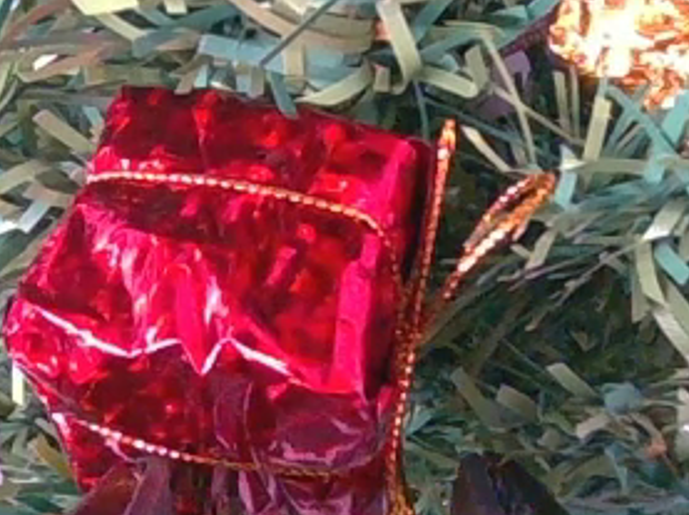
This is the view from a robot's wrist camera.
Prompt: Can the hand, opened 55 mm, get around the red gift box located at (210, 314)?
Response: Yes

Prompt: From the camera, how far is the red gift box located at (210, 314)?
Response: Approximately 0.08 m.

